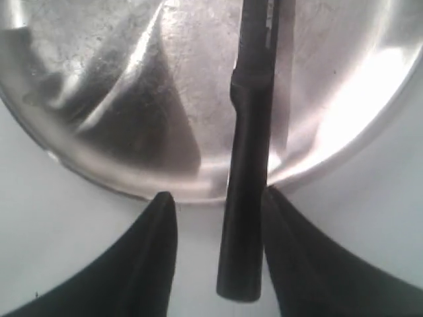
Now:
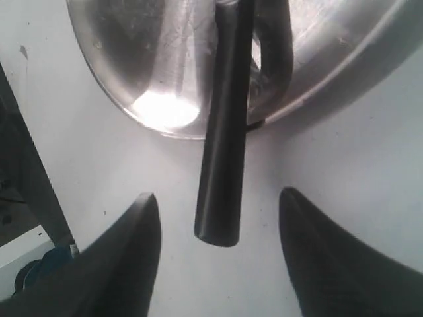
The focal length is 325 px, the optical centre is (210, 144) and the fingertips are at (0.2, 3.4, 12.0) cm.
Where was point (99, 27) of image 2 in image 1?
[31, 81]
